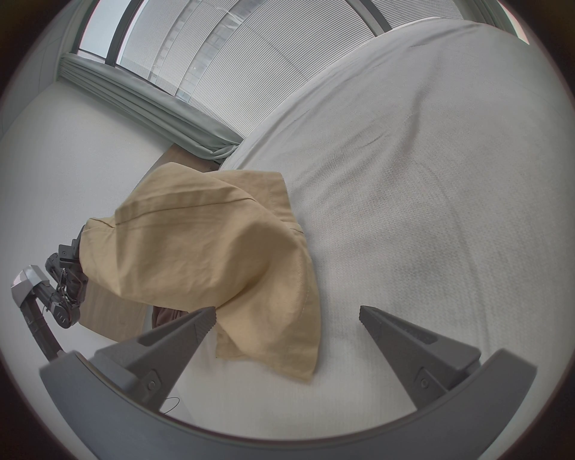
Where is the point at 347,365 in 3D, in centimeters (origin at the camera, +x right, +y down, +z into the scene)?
(4.2, 9.5, 8.2)

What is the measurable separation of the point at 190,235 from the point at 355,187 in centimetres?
15.5

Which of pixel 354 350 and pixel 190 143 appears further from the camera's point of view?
pixel 190 143

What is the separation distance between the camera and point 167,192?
3.76 inches

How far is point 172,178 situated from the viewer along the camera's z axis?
100 millimetres

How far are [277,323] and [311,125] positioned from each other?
0.35 meters

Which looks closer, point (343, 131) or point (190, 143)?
point (343, 131)

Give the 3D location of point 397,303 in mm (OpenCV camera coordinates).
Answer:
(72, 47, 81)

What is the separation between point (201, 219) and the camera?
0.11m

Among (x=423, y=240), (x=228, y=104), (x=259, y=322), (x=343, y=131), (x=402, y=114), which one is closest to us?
(x=423, y=240)

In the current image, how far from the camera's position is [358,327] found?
0.09 metres

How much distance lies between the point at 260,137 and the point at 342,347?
0.77m

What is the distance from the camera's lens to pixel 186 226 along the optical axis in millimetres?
104

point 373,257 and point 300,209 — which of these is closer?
point 373,257

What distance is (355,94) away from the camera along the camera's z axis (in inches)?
8.91

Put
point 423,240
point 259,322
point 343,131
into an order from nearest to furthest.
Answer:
point 423,240, point 259,322, point 343,131

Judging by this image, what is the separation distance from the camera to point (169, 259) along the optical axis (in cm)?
10.2

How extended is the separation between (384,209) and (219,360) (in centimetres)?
28.6

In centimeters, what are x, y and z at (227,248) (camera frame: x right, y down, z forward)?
(-4.3, 1.3, 10.6)

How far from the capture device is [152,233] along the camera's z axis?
3.71 inches

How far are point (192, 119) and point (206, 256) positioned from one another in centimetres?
133.5

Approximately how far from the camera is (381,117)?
15.4 cm

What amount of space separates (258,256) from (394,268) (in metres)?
0.10
